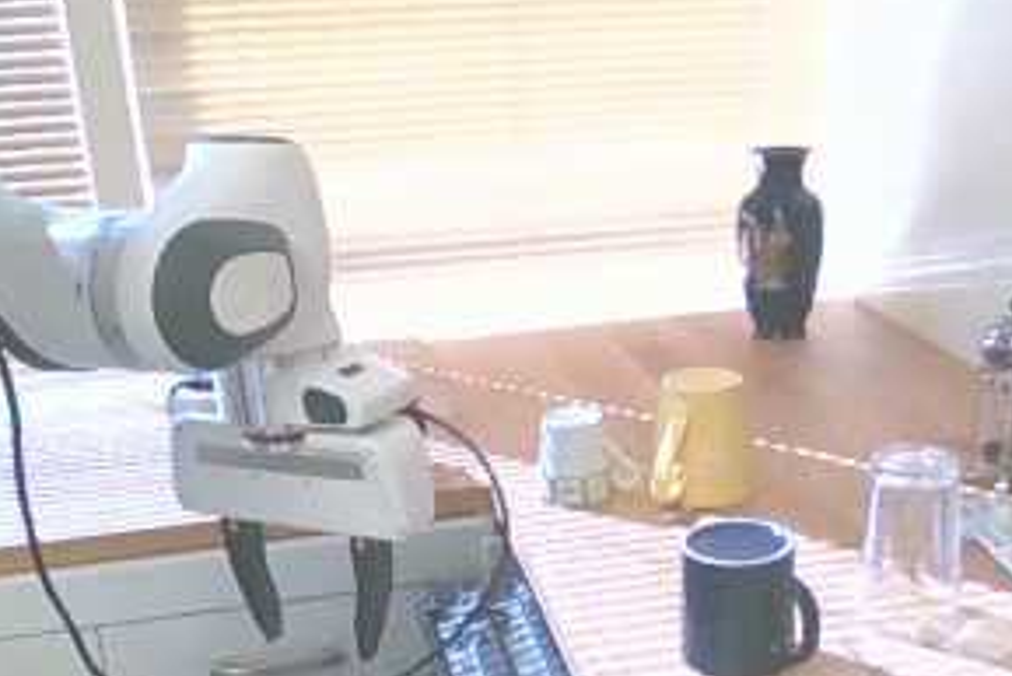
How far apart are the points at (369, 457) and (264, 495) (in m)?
0.106
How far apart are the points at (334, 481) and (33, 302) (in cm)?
21.2
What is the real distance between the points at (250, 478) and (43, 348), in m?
0.168
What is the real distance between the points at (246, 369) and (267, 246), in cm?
9.4
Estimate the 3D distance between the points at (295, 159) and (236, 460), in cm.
20.9
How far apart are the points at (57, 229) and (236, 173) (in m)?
0.108
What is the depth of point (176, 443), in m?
0.952
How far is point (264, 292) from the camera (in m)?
0.799
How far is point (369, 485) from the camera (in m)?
0.880
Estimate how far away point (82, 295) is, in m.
0.777
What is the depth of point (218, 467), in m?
0.942
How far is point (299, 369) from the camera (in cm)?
86.6
